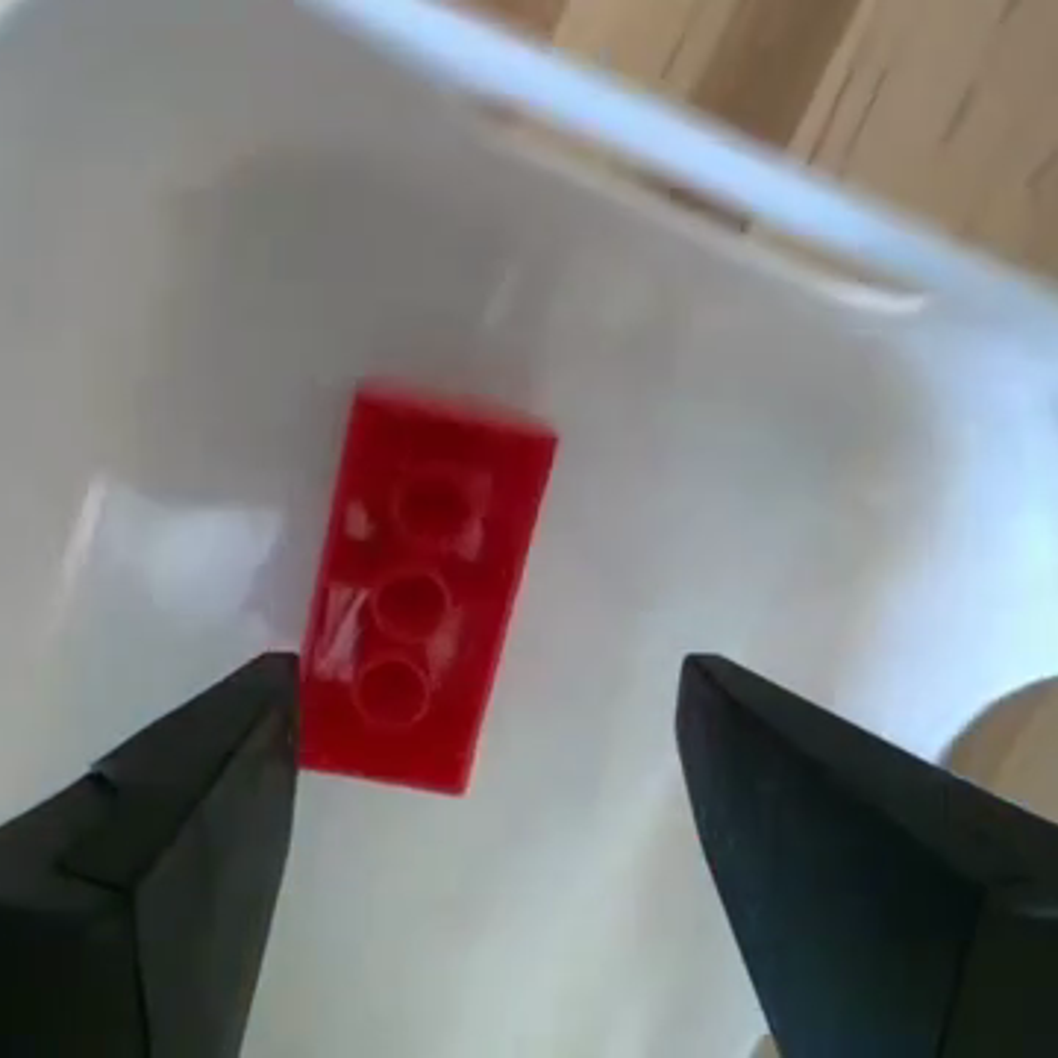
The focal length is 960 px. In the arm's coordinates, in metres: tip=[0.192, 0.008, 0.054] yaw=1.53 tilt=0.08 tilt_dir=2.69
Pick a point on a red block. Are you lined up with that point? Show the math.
Red block: pixel (448, 459)
Going straight down, the gripper lands at: (475, 586)
Gap right in the picture ≈ -0.004 m
Gap up in the picture ≈ 0.021 m
Picture right, in the arm's axes = (cos(yaw), sin(yaw)) = (cos(1.53), sin(1.53)) = (0.041, 0.999)
Picture up, in the arm's axes = (-sin(yaw), cos(yaw)) = (-0.999, 0.041)
Move = gap right × picture right + gap up × picture up = -0.004 × (0.041, 0.999) + 0.021 × (-0.999, 0.041) = (-0.021, -0.003) m
Goal = tip + move = (0.192, 0.008) + (-0.021, -0.003) = (0.171, 0.005) m
Length of the move = √((-0.021)² + (-0.003)²) = 0.021 m
Lined up (within 0.02 m)? 0.021 ≥ 0.02, so no
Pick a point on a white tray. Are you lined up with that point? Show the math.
White tray: pixel (924, 498)
Going straight down, the gripper lands at: (475, 586)
Gap right in the picture ≈ 0.082 m
Gap up in the picture ≈ 0.009 m
Picture right, in the arm's axes = (cos(yaw), sin(yaw)) = (cos(1.53), sin(1.53)) = (0.041, 0.999)
Picture up, in the arm's axes = (-sin(yaw), cos(yaw)) = (-0.999, 0.041)
Move = gap right × picture right + gap up × picture up = 0.082 × (0.041, 0.999) + 0.009 × (-0.999, 0.041) = (-0.006, 0.082) m
Goal = tip + move = (0.192, 0.008) + (-0.006, 0.082) = (0.186, 0.090) m
Length of the move = √((-0.006)² + 0.082²) = 0.082 m
Lined up (within 0.02 m)? 0.082 ≥ 0.02, so no
